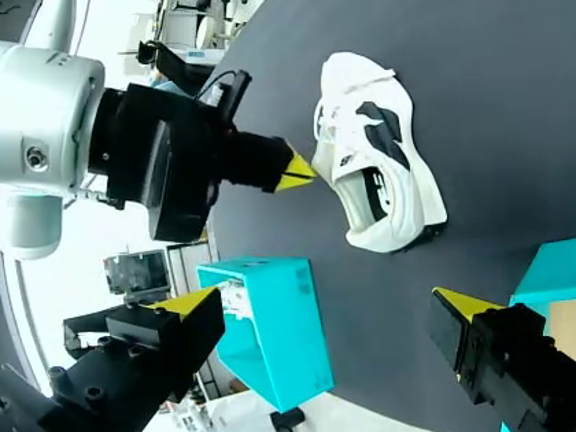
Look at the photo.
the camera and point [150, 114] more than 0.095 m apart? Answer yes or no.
yes

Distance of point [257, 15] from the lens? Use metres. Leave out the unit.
0.648

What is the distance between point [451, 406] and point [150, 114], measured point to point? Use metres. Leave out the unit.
0.506

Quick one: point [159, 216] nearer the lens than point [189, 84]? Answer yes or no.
yes

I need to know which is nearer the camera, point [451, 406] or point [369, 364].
point [451, 406]

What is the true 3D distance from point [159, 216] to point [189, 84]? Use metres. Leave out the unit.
2.361

